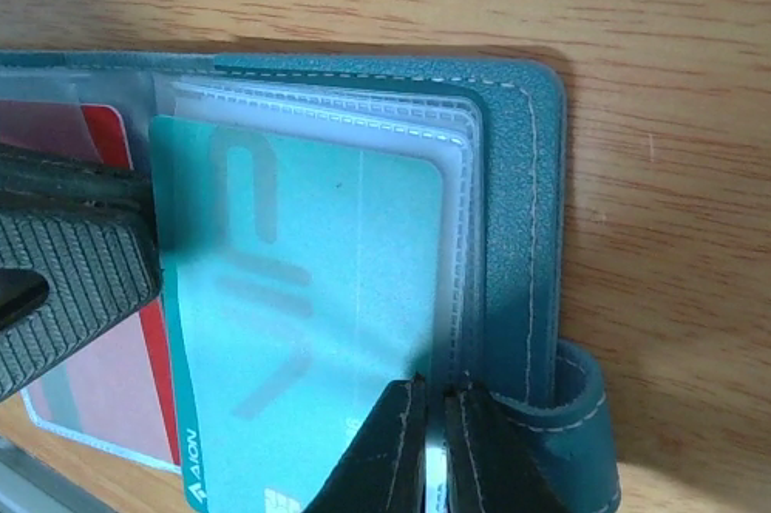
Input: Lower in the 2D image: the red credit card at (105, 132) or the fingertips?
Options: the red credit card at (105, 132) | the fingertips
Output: the fingertips
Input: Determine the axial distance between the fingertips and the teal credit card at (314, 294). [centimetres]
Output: 1.0 cm
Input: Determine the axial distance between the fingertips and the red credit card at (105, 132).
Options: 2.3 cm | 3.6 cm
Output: 3.6 cm
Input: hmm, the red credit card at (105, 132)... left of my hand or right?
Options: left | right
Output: left
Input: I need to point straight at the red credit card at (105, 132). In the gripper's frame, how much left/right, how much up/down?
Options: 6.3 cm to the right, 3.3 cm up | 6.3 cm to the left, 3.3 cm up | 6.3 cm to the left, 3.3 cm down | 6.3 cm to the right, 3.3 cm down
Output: 6.3 cm to the left, 3.3 cm up
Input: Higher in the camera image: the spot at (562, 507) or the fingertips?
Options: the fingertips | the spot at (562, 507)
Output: the fingertips
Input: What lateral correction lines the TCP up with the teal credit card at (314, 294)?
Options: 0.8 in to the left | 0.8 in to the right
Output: 0.8 in to the left
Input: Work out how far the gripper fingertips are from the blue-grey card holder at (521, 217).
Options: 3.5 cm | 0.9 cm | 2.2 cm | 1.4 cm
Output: 3.5 cm
